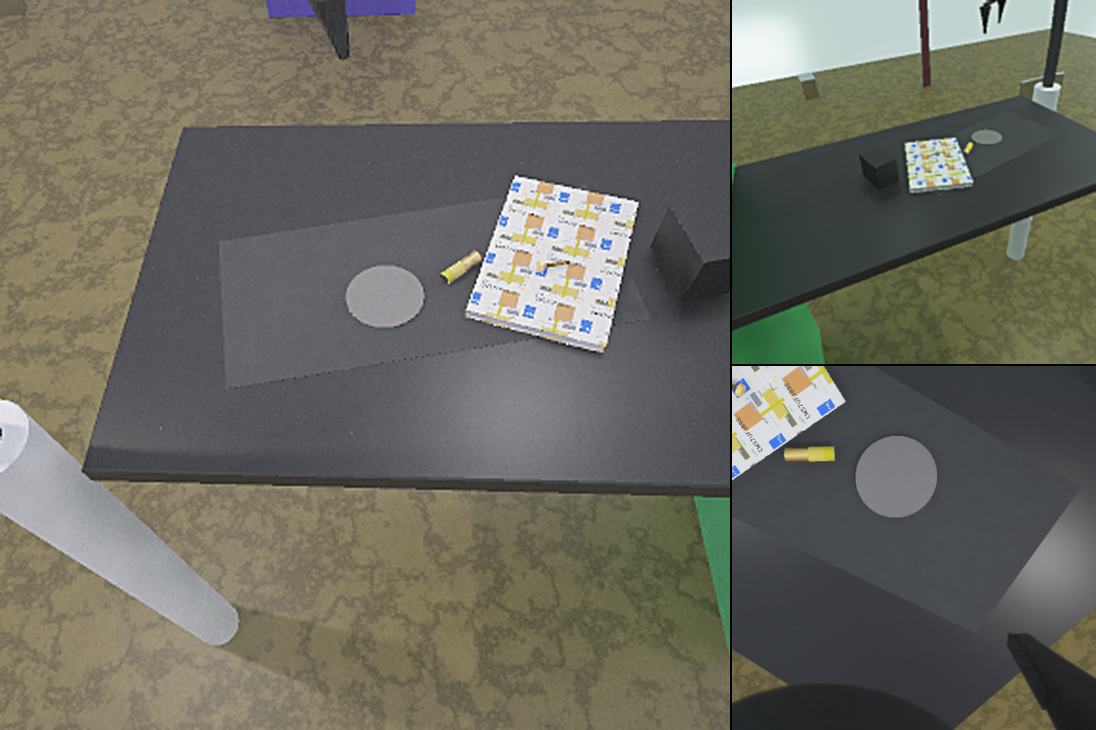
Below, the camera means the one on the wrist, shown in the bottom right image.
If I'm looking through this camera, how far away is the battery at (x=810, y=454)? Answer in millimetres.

Close to 375 mm.

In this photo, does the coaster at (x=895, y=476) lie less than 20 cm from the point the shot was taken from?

nope

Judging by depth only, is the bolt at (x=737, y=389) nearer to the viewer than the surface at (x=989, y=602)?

yep

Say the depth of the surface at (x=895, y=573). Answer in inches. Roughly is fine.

It's 18 in away.

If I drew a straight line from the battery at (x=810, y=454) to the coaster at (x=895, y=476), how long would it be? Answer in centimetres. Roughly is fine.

Around 9 cm.

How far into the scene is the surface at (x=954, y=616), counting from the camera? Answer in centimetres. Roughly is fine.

I'd say 47 cm.

